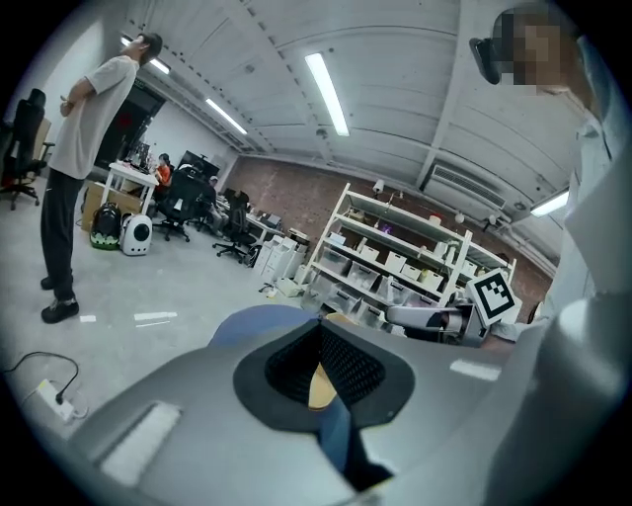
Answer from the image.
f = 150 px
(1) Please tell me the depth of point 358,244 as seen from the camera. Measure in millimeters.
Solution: 2363 mm.
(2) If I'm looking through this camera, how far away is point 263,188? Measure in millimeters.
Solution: 3751 mm.
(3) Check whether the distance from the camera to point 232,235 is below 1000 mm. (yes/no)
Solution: No.
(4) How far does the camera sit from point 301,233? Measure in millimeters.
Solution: 2690 mm.
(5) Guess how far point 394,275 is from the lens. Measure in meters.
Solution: 1.979 m.
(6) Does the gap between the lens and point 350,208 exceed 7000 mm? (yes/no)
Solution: No.
